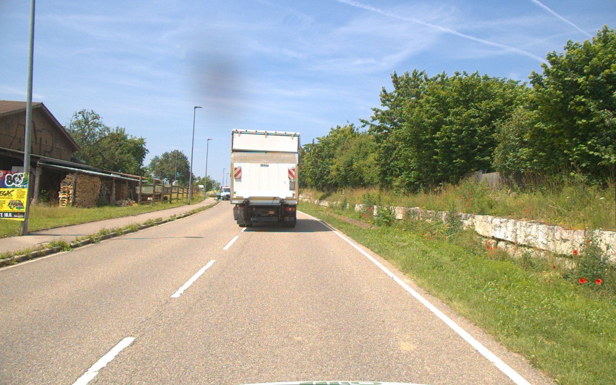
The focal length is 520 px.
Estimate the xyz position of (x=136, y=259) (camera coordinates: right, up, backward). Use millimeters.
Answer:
(-3763, -1424, -11064)

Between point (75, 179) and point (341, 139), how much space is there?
29.0 meters

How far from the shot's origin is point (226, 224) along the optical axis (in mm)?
23275

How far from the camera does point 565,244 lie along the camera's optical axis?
384 inches

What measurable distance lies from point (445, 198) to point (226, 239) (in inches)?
322

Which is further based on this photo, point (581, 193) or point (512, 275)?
point (581, 193)

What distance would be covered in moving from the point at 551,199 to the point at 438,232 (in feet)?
17.3

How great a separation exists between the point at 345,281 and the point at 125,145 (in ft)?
203

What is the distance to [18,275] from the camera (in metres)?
8.82

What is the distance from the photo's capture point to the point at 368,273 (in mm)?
9682

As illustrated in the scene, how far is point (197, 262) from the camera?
35.1 ft

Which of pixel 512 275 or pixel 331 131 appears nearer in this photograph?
pixel 512 275

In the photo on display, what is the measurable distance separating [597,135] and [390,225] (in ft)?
38.8

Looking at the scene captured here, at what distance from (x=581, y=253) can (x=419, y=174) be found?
1843 cm

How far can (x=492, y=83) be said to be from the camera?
2472cm

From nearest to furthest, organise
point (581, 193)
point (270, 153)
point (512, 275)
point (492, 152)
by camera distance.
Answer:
point (512, 275) < point (581, 193) < point (270, 153) < point (492, 152)

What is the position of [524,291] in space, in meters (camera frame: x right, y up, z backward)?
(3.30, -1.52, -8.09)

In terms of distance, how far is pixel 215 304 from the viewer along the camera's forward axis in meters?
6.98

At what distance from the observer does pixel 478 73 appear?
21.6m

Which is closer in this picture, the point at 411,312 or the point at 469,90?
the point at 411,312

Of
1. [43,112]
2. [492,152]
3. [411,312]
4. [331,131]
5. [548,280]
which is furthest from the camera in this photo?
[331,131]

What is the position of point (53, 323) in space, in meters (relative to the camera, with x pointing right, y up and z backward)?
(-2.93, -1.45, -5.85)

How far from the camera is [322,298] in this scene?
24.2 feet
